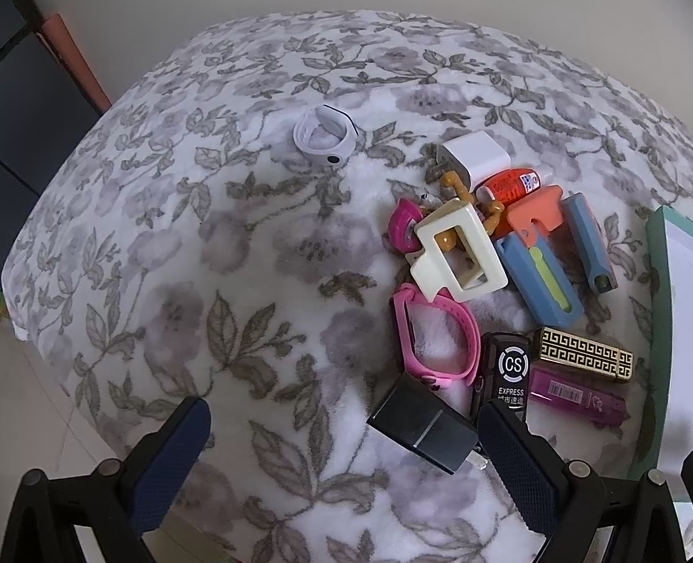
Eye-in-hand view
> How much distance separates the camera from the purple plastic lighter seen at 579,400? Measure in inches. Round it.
6
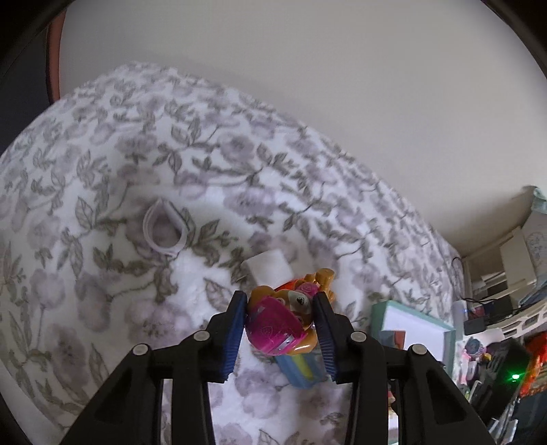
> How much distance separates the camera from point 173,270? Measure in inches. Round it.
8
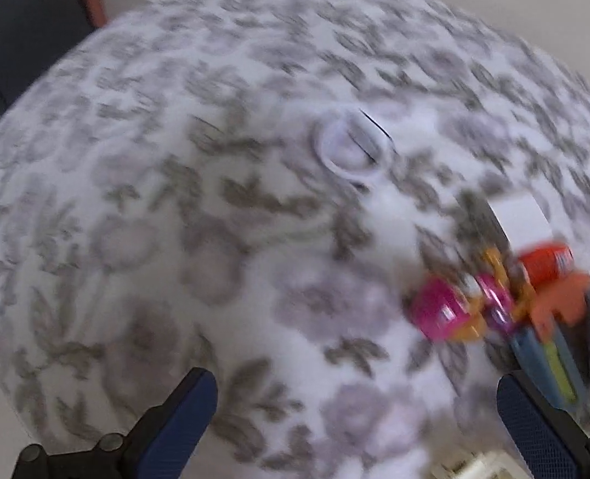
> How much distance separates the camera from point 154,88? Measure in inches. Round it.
12
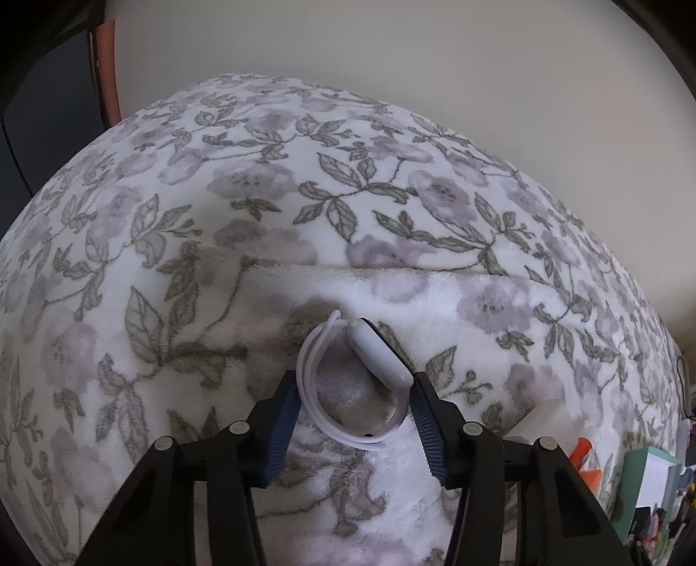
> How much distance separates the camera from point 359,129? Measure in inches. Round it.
10
